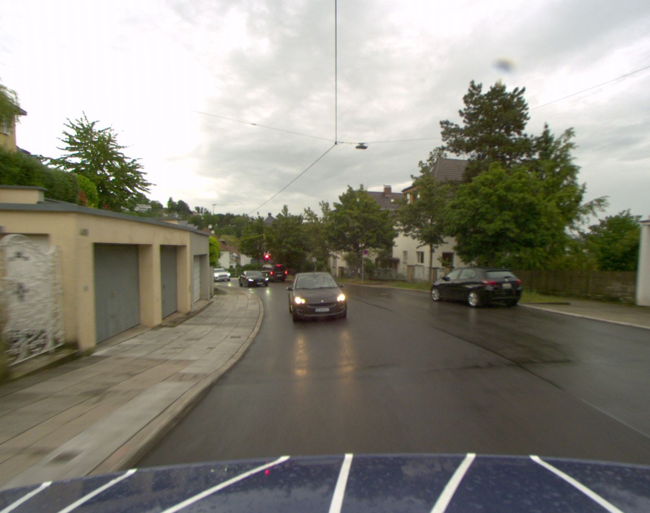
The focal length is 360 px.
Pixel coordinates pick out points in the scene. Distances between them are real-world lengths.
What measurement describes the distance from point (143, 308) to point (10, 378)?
4347 mm

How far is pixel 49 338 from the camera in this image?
20.2ft

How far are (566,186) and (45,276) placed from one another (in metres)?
23.6

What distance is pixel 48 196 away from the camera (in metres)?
15.2

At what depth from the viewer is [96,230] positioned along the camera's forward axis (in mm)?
6903

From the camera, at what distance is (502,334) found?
27.5 ft

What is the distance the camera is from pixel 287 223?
149 ft

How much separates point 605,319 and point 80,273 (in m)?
13.8

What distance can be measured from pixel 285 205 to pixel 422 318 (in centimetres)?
3817

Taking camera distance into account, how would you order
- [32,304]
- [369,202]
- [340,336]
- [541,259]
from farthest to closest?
[369,202]
[541,259]
[340,336]
[32,304]

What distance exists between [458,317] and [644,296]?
24.5 ft

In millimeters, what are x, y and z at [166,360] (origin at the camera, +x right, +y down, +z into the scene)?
(-2960, 1972, 6988)

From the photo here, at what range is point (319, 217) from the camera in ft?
125

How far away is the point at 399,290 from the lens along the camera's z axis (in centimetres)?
2360

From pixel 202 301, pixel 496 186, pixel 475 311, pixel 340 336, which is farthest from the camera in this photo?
pixel 202 301

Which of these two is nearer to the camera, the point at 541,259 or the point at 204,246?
the point at 204,246

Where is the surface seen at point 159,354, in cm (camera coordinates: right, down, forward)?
(-328, 198, 745)

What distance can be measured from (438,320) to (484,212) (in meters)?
6.43

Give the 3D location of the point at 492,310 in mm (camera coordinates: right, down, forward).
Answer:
(6143, 1961, 12617)

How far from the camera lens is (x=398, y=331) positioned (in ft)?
29.4

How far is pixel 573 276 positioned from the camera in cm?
1563

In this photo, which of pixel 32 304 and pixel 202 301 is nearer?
pixel 32 304

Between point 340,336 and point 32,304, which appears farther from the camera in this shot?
point 340,336
